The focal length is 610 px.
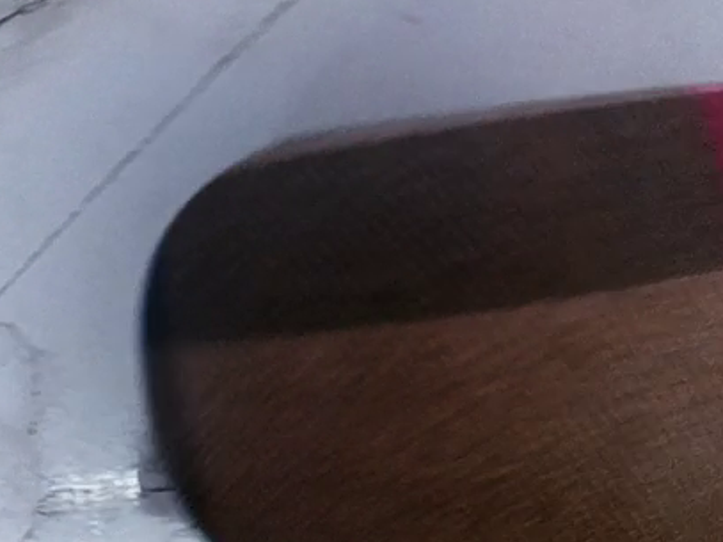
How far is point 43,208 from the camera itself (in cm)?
9.0

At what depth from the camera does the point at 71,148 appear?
8.8cm

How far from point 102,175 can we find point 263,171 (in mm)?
27

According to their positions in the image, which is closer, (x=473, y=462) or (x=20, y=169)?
(x=473, y=462)

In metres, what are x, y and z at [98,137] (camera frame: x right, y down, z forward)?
(-0.040, -0.021, 0.088)

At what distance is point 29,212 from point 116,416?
1.50 inches

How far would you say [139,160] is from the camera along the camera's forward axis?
0.290ft

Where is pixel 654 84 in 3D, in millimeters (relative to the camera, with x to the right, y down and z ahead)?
(46, -28, 85)

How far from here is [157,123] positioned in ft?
0.286

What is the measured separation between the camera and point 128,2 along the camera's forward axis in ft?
0.272

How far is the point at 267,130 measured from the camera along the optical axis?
3.44 inches

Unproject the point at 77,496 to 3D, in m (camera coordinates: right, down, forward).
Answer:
(-0.053, 0.043, 0.102)

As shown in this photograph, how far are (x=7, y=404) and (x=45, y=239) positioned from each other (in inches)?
1.32

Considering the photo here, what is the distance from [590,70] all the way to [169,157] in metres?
0.065

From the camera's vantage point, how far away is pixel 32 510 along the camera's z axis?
103 millimetres

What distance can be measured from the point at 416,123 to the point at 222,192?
30 mm

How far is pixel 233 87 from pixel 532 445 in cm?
6.3

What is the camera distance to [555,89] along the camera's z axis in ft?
0.280

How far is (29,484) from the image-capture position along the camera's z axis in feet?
0.334

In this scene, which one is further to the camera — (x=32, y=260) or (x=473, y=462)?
(x=32, y=260)
